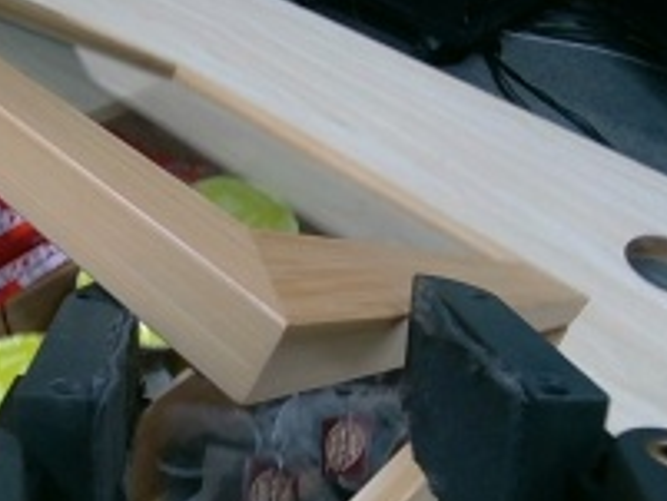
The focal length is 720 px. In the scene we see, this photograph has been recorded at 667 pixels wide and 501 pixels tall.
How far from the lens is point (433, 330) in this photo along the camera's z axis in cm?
9.1

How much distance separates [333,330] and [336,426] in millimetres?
159

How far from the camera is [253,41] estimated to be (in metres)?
0.576

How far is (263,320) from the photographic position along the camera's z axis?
8.5 centimetres

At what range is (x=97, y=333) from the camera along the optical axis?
0.080m

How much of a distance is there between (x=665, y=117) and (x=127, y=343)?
6.524 ft

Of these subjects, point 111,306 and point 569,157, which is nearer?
point 111,306

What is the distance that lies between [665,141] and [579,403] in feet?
6.190

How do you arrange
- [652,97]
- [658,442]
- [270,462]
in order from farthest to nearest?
1. [652,97]
2. [270,462]
3. [658,442]

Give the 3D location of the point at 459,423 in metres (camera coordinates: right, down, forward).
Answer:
(0.014, 0.020, 0.084)

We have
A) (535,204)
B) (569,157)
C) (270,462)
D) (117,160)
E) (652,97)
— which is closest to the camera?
(117,160)

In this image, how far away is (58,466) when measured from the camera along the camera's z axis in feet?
0.219

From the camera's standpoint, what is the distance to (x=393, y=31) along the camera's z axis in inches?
75.13

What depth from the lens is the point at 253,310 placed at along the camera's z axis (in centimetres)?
8.6

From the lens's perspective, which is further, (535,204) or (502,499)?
(535,204)

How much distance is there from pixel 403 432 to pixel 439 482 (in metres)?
0.164

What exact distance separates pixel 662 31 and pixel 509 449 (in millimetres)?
2046

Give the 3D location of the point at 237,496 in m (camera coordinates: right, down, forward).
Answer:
(-0.029, 0.074, 0.211)

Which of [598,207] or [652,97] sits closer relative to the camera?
[598,207]

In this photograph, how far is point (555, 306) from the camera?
0.861ft

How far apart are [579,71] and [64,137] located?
6.690ft

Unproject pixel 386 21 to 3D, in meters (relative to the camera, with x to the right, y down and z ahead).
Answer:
(0.124, -0.578, 1.900)

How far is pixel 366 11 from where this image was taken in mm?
1898
